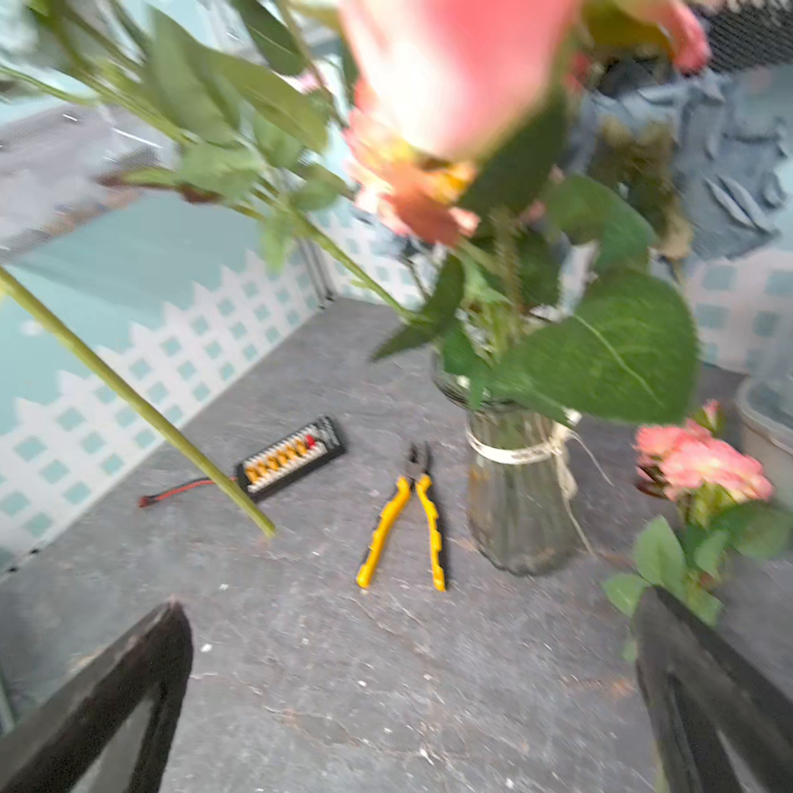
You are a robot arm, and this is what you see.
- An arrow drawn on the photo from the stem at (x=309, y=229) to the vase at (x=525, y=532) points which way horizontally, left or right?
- right
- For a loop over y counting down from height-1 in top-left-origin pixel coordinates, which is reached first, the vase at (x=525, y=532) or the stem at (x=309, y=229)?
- the vase
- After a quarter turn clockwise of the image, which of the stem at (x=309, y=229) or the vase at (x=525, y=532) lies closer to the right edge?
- the stem
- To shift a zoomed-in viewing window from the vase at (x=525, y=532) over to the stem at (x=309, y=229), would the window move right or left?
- left
